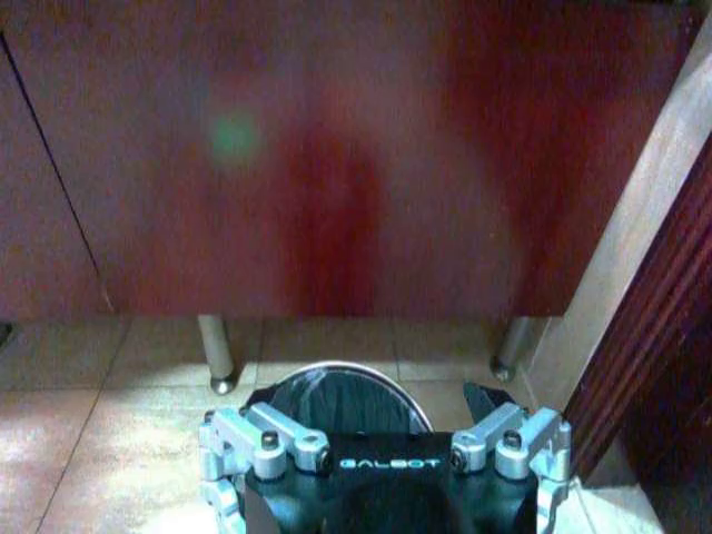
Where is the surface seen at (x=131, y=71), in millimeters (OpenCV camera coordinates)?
(-252, -168, 400)

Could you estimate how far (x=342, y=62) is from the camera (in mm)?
412

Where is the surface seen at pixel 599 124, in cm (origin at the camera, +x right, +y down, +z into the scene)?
(31.4, -14.6, 46.9)

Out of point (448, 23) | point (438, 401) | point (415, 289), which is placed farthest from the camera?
point (438, 401)

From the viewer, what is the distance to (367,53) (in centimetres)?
40.9

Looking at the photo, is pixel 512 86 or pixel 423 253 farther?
pixel 423 253

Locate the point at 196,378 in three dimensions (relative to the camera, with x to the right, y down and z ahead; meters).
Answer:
(-0.324, 0.158, 0.721)

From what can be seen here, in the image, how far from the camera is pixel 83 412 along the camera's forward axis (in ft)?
2.175

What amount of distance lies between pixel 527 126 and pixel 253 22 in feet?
1.132

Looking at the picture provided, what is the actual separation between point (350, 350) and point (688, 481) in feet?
1.916

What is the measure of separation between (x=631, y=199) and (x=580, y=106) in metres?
0.145

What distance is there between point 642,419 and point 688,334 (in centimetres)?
16.1

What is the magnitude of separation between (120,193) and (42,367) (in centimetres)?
45.8

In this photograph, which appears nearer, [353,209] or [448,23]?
[448,23]

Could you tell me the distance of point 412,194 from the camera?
1.638 ft

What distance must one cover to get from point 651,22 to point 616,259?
0.241m

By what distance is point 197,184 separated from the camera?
469 mm

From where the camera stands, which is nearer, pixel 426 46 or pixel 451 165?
pixel 426 46

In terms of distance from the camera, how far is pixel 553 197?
0.518 metres

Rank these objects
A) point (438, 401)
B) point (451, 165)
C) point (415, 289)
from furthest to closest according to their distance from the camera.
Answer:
point (438, 401) > point (415, 289) > point (451, 165)

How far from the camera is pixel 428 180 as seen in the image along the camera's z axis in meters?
0.491

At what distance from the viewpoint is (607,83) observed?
44.5cm

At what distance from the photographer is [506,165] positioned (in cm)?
48.8
